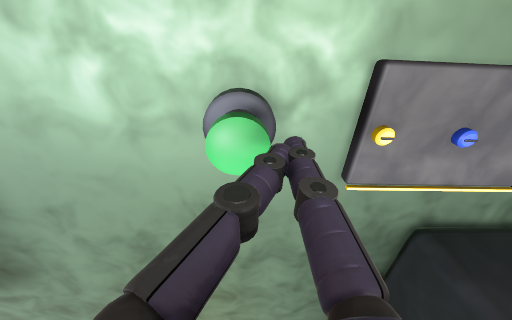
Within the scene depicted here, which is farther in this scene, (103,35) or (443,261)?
(443,261)

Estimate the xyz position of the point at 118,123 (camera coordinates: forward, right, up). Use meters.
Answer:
(0.224, -0.150, 0.040)

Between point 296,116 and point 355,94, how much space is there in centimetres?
6.5

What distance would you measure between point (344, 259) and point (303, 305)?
48.2cm

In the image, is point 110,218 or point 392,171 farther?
point 110,218

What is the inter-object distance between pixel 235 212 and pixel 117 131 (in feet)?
0.711

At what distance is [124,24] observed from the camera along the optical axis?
0.589 ft

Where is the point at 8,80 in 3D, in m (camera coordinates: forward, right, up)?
(0.199, -0.239, 0.077)

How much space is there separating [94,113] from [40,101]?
0.050 metres

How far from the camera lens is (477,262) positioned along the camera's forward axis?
26.1 centimetres

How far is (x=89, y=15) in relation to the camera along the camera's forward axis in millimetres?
175

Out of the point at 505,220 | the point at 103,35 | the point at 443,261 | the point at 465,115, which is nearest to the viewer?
the point at 103,35

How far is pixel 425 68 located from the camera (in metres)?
0.188

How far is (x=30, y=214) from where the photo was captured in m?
0.286

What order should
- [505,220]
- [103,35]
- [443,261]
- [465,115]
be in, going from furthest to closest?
[505,220], [443,261], [465,115], [103,35]

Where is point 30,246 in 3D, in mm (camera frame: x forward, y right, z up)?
(319, -349, -134)

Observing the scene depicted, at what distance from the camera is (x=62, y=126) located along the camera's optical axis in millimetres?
224

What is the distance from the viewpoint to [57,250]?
0.326 metres

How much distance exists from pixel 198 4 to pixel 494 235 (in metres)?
0.480

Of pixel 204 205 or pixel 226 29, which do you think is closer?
pixel 226 29

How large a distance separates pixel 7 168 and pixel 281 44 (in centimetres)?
34.8

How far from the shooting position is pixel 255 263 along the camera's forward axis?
1.186 ft

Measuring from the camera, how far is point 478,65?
0.190 meters
